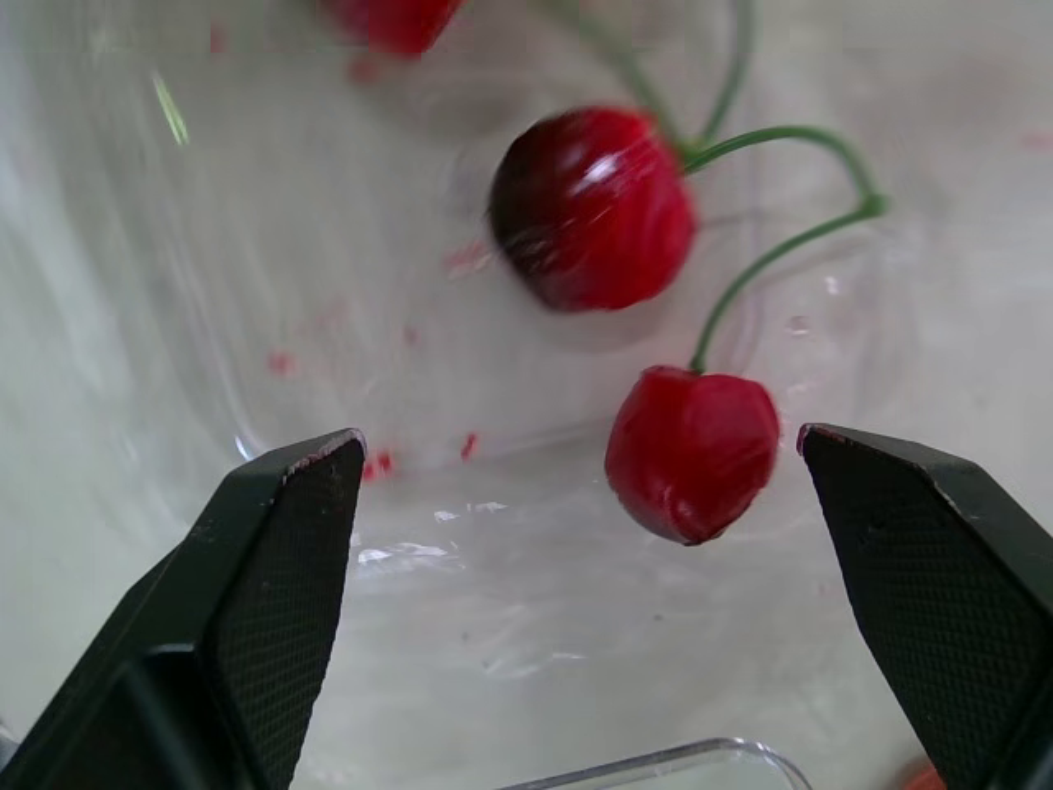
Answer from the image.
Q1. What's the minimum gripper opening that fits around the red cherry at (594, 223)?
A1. It measures about 3.1 centimetres.

